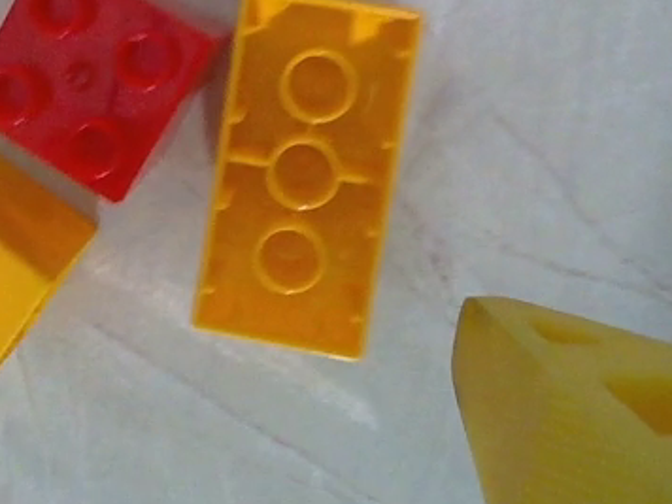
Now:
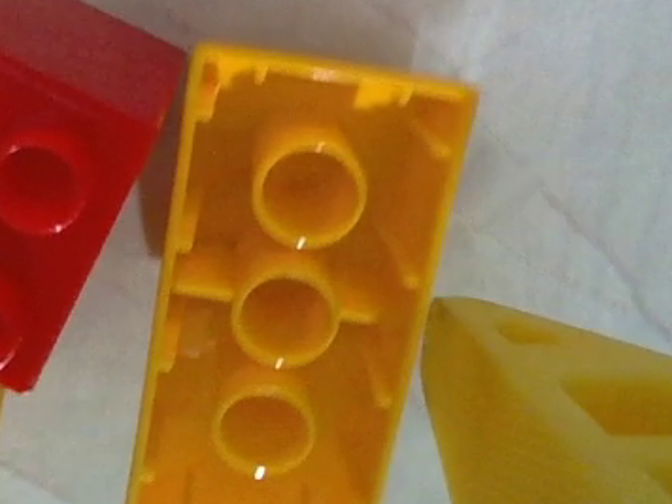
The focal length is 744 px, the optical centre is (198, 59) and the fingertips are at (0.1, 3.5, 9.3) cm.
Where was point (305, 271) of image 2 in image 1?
[315, 140]
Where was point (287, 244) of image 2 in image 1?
[304, 121]
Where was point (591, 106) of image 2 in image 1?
[523, 49]
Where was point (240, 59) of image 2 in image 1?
out of view
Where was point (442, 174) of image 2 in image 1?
[403, 67]
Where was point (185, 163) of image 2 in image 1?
[231, 62]
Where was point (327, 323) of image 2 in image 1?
[331, 181]
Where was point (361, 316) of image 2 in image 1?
[355, 179]
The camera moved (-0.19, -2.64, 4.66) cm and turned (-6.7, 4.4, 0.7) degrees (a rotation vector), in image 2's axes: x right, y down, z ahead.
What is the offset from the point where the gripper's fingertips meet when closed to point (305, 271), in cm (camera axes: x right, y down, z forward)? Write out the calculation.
In image 1: (315, 140)
Lens distortion: small
Corrected for the turn = (315, 140) rotated by (6.7, -4.4, -0.7) degrees = (257, 51)
Parallax in y = 51 - 271 = -220 px
Pixels from centre = 51 - 59 = -8 px
Depth = (focal length * move down - pixels from centre * move ahead) / parallax = (744 * (-2.64) - (-8) * 4.66) / (-220) = (-1964.16 - (-37.28)) / (-220) = -1926.88 / (-220) = 8.8 cm
Right of the camera = (x - centre x) * depth / focal length = (305 - 198) * 8.8 / 744 = 1.3 cm
Down from the camera = (y - centre y) * depth / focal length = (271 - 59) * 8.8 / 744 = 2.5 cm
Offset = (right, down, depth) - fingertips = (1.3, 2.5, 8.8) - (0.1, 3.5, 9.3) = (1.2, -1.0, -0.5) cm
Would the fingertips close on that exact spot? maybe
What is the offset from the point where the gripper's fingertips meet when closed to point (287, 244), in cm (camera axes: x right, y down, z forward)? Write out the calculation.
In image 1: (304, 121)
Lens distortion: small
Corrected for the turn = (304, 121) rotated by (6.7, -4.4, -0.7) degrees = (246, 33)
Parallax in y = 33 - 244 = -211 px
Pixels from centre = 33 - 59 = -26 px
Depth = (focal length * move down - pixels from centre * move ahead) / parallax = (744 * (-2.64) - (-26) * 4.66) / (-211) = (-1964.16 - (-121.16)) / (-211) = -1843 / (-211) = 8.7 cm
Right of the camera = (x - centre x) * depth / focal length = (287 - 198) * 8.7 / 744 = 1.0 cm
Down from the camera = (y - centre y) * depth / focal length = (244 - 59) * 8.7 / 744 = 2.2 cm
Offset = (right, down, depth) - fingertips = (1.0, 2.2, 8.7) - (0.1, 3.5, 9.3) = (0.9, -1.3, -0.6) cm
Would the fingertips close on that exact spot? maybe
